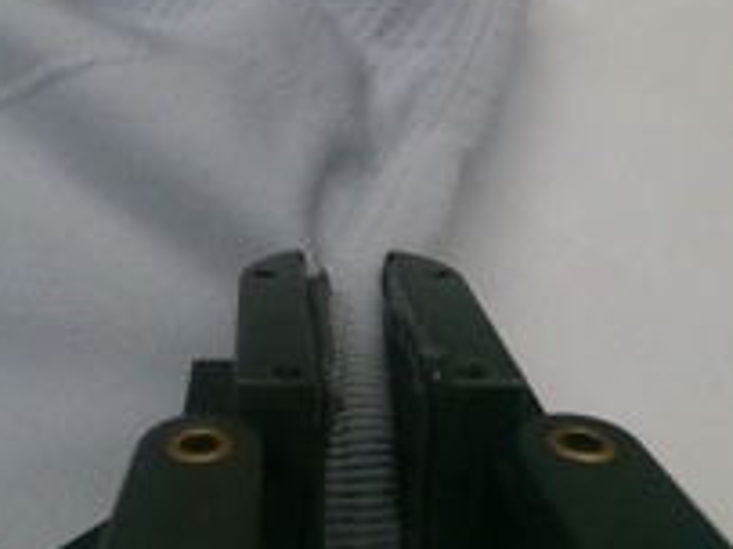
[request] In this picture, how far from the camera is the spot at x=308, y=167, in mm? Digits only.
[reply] 164
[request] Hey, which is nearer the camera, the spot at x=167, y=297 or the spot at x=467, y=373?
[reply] spot at x=467, y=373
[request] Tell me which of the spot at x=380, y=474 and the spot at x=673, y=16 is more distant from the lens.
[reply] spot at x=673, y=16
